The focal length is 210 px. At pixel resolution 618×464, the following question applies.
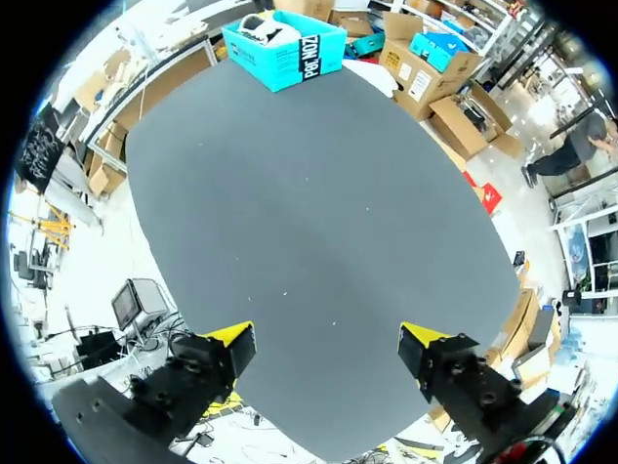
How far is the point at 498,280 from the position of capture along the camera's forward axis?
0.33 metres

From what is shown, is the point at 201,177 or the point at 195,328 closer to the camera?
the point at 195,328

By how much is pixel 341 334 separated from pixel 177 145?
1.870ft

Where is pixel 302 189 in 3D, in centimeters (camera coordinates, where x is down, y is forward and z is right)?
(-8.0, 37.6, -1.3)

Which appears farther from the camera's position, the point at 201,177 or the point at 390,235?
the point at 201,177

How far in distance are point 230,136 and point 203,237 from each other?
23.4 centimetres

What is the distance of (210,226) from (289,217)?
0.510ft

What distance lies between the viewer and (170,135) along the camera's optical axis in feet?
1.38

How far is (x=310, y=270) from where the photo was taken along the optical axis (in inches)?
13.53

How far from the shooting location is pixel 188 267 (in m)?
0.35

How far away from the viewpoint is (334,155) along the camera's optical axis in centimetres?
39.1

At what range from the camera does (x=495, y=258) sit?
0.34m

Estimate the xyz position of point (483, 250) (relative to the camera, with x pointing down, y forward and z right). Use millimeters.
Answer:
(35, 348, 405)

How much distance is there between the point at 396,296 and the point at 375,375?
0.521 ft

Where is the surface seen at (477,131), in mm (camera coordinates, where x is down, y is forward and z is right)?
(-748, 944, 1156)

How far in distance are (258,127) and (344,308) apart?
0.41m

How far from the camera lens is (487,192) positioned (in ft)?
3.15

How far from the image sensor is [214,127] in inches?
16.42

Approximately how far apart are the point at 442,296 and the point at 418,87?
1379 mm

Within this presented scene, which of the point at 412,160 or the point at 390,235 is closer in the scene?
the point at 390,235

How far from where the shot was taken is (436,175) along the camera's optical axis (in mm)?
386
